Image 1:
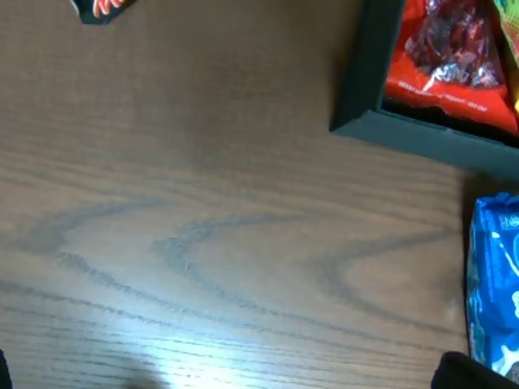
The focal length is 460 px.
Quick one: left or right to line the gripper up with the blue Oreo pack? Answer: Right.
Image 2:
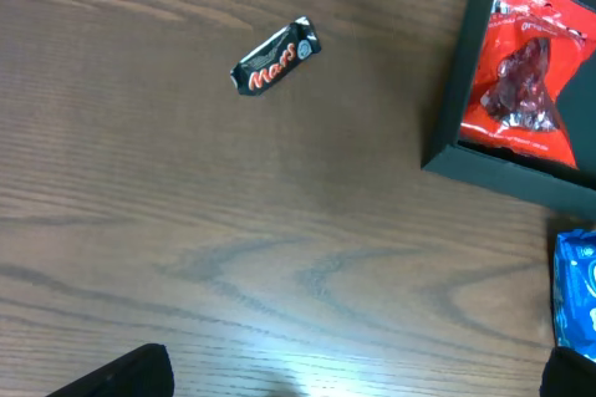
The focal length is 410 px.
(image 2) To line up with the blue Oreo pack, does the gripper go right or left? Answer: Right.
